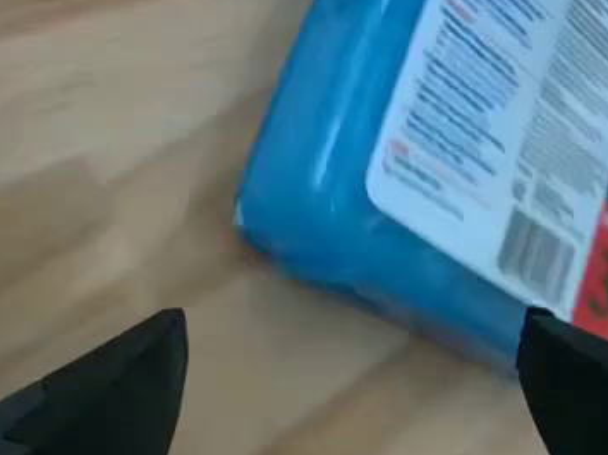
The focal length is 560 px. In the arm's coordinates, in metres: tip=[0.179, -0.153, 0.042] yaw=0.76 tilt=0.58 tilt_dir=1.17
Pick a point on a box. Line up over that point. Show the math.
Box: at (505, 129)
Where the gripper would land: (228, 279)
Offset right in the image ≈ 0.051 m
Offset up in the image ≈ 0.042 m
Image right, in the arm's axes = (cos(yaw), sin(yaw)) = (cos(0.76), sin(0.76)) = (0.725, 0.689)
Image up, in the arm's axes = (-sin(yaw), cos(yaw)) = (-0.689, 0.725)
Move = offset right * image right + offset up * image up = 0.051 * (0.725, 0.689) + 0.042 * (-0.689, 0.725) = (0.008, 0.066) m
New position = tip + move = (0.179, -0.153) + (0.008, 0.066) = (0.187, -0.087) m
Distance to move = sqrt(0.008^2 + 0.066^2) = 0.066 m
Already lined up (within 0.02 m)? 0.066 >= 0.02, so no
